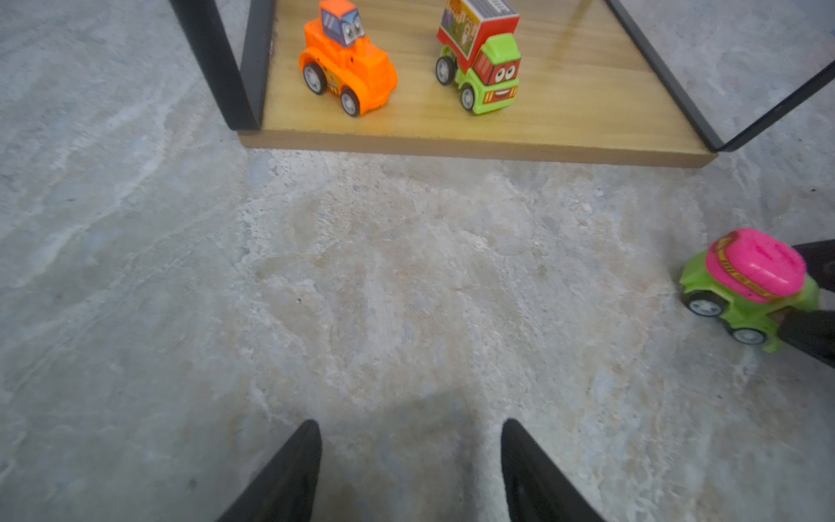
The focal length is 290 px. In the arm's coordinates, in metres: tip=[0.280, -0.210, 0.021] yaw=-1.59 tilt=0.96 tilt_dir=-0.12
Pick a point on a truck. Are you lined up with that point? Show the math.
Truck: pixel (479, 58)
Spot straight below the gripper: (403, 436)
Offset right in the image ≈ 0.033 m
Offset up in the image ≈ 0.158 m
Image right, in the arm's axes = (cos(yaw), sin(yaw)) = (cos(-1.59), sin(-1.59)) = (-0.019, -1.000)
Image up, in the arm's axes = (-sin(yaw), cos(yaw)) = (1.000, -0.019)
Move = offset right × image right + offset up × image up = 0.033 × (-0.019, -1.000) + 0.158 × (1.000, -0.019) = (0.157, -0.036) m
New position = tip + move = (0.280, -0.210) + (0.157, -0.036) = (0.437, -0.246) m
Distance to move = √(0.157² + (-0.036)²) = 0.161 m
Lined up (within 0.02 m)? 0.161 ≥ 0.02, so no
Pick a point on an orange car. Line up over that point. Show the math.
Orange car: pixel (343, 64)
Spot straight below the gripper: (403, 436)
Offset right in the image ≈ -0.034 m
Offset up in the image ≈ 0.142 m
Image right, in the arm's axes = (cos(yaw), sin(yaw)) = (cos(-1.59), sin(-1.59)) = (-0.019, -1.000)
Image up, in the arm's axes = (-sin(yaw), cos(yaw)) = (1.000, -0.019)
Move = offset right × image right + offset up × image up = -0.034 × (-0.019, -1.000) + 0.142 × (1.000, -0.019) = (0.143, 0.031) m
New position = tip + move = (0.280, -0.210) + (0.143, 0.031) = (0.423, -0.179) m
Distance to move = √(0.143² + 0.031²) = 0.146 m
Lined up before the move (within 0.02 m)? 0.146 ≥ 0.02, so no
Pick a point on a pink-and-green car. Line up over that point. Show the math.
Pink-and-green car: pixel (746, 279)
Spot straight below the gripper: (403, 436)
Offset right in the image ≈ 0.143 m
Offset up in the image ≈ 0.053 m
Image right, in the arm's axes = (cos(yaw), sin(yaw)) = (cos(-1.59), sin(-1.59)) = (-0.019, -1.000)
Image up, in the arm's axes = (-sin(yaw), cos(yaw)) = (1.000, -0.019)
Move = offset right × image right + offset up × image up = 0.143 × (-0.019, -1.000) + 0.053 × (1.000, -0.019) = (0.050, -0.144) m
New position = tip + move = (0.280, -0.210) + (0.050, -0.144) = (0.330, -0.354) m
Distance to move = √(0.050² + (-0.144)²) = 0.152 m
Lined up before the move (within 0.02 m)? 0.152 ≥ 0.02, so no
